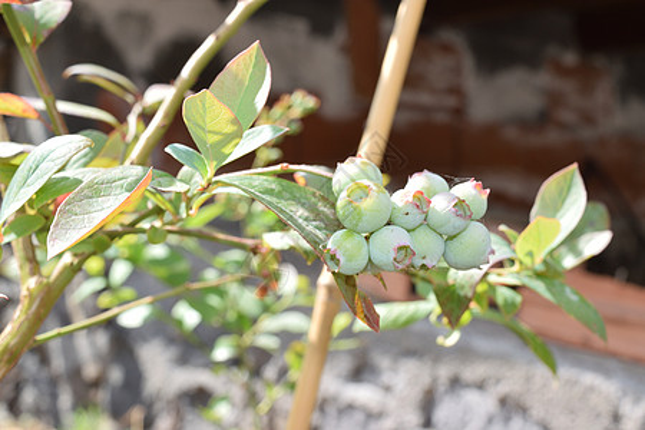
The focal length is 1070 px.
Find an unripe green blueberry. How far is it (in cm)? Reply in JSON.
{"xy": [363, 207], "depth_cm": 23.9}
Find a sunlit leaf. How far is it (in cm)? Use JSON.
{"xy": [291, 205], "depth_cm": 25.4}
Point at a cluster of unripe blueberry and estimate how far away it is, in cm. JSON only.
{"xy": [404, 222], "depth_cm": 24.2}
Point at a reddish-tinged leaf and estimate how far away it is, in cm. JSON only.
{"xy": [95, 205], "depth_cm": 24.7}
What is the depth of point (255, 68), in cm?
27.0
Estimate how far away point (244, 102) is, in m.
0.271
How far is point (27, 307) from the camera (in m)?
0.295
